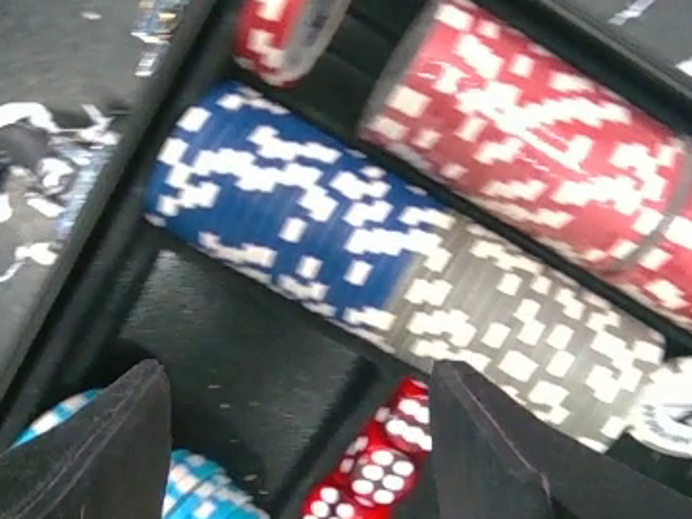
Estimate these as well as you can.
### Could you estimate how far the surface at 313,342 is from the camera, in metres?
0.240m

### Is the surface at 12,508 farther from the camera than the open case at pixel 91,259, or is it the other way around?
The open case at pixel 91,259

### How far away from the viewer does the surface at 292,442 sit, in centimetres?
24.5cm

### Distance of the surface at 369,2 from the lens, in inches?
8.4in

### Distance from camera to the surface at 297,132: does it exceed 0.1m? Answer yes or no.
Yes

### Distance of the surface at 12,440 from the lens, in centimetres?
20.4cm

